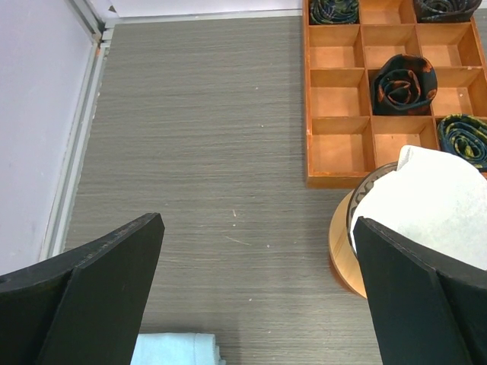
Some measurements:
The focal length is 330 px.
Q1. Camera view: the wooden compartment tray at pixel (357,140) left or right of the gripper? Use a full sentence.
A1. Aligning the TCP with the wooden compartment tray at pixel (357,140) requires a shift to the right.

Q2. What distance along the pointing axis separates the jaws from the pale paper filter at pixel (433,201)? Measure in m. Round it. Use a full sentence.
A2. Along the tool axis, the pale paper filter at pixel (433,201) sits beyond the tool tip by 0.06 m.

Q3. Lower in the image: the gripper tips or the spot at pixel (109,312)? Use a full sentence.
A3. In the image, the spot at pixel (109,312) appears lower than the gripper tips.

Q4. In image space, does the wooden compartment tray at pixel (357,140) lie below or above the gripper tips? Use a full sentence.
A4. In the picture, the wooden compartment tray at pixel (357,140) is above the gripper tips.

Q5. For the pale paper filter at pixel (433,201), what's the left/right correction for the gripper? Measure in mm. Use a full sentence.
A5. The left/right displacement of the pale paper filter at pixel (433,201) relative to the tool tip is 126 mm right.

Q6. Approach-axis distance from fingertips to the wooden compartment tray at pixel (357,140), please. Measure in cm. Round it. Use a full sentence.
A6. In the gripper's forward direction, the gap from the tips to the wooden compartment tray at pixel (357,140) measures 28 cm.

